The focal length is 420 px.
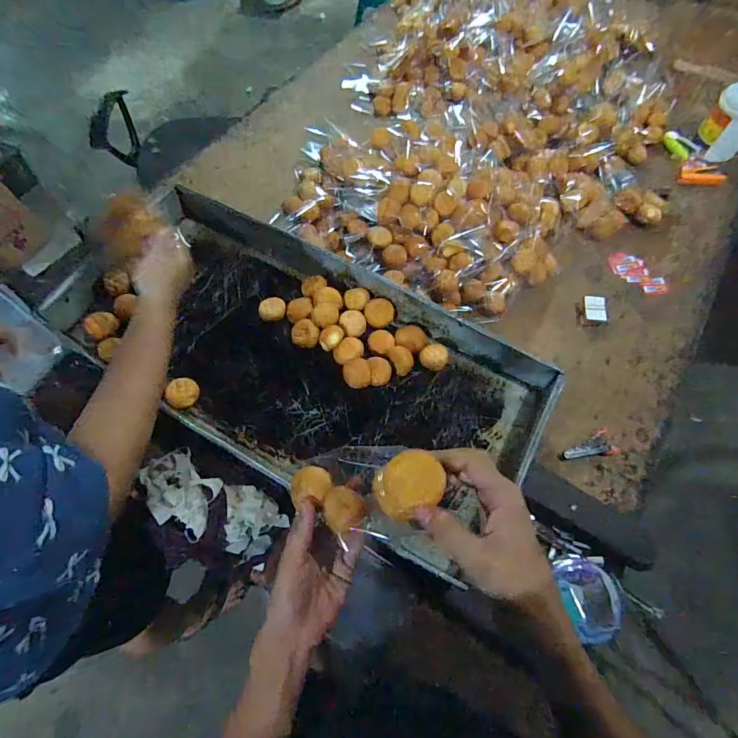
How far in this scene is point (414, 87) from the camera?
1.091 metres

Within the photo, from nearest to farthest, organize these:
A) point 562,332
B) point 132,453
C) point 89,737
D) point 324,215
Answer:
point 132,453
point 562,332
point 324,215
point 89,737

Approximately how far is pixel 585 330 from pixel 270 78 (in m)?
2.264

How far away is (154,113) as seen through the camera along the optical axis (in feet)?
6.933

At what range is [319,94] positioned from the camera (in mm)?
1187

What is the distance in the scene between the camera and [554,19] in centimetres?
108.8

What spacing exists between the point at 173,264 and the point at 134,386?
0.168m

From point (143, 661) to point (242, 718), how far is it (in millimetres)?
1115

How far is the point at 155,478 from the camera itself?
64.4 cm

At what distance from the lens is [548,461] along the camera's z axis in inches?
27.91

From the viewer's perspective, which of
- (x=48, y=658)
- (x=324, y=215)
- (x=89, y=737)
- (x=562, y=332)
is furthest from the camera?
(x=89, y=737)

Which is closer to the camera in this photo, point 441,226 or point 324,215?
point 441,226

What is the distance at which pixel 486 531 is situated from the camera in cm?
33.8

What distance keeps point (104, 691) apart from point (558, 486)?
1413mm

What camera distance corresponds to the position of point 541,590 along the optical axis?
1.055 feet

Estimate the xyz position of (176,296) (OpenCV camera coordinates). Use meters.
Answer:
(-0.258, -0.097, 0.568)

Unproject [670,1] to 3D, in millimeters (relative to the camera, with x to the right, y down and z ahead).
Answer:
(932, -1136, 1308)

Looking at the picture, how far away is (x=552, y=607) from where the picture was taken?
1.057ft

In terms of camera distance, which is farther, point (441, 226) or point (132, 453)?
point (441, 226)

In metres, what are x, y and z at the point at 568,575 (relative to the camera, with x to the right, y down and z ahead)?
(0.252, 0.261, 0.535)

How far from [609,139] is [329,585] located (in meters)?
1.131

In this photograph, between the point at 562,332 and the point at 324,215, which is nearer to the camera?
the point at 562,332

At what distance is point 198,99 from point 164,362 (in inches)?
87.56
